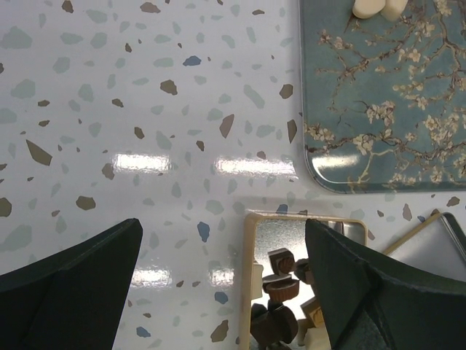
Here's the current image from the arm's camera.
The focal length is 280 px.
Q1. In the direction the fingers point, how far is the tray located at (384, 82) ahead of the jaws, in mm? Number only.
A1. 225

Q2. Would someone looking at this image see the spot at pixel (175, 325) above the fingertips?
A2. no

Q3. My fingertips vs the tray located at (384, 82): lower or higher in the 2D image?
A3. lower

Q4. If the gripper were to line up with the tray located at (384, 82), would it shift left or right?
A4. right

